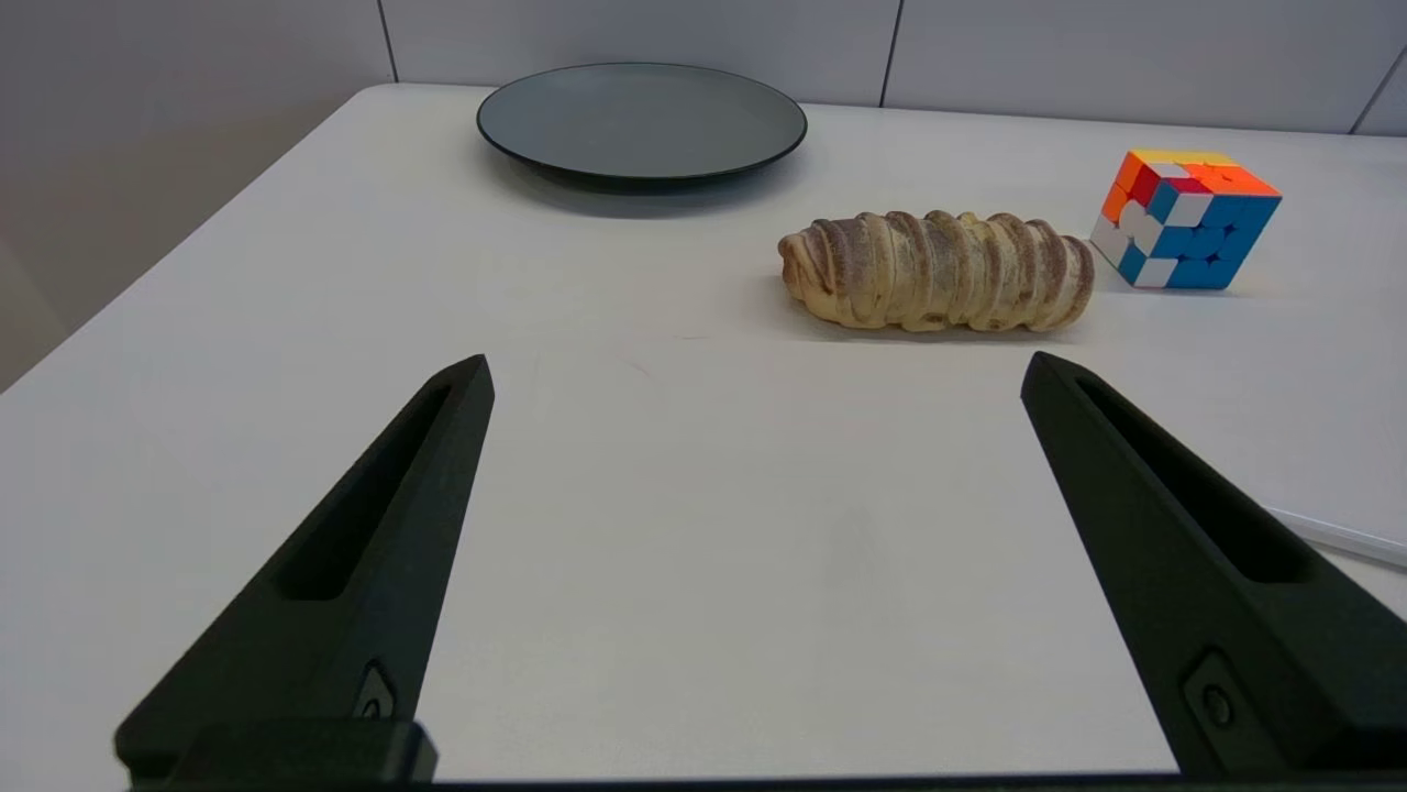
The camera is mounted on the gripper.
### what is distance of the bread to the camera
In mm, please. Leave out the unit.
323

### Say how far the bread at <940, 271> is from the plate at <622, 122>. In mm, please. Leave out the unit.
293

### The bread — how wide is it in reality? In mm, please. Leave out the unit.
56

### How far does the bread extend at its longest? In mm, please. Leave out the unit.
143

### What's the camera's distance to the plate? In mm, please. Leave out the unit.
513

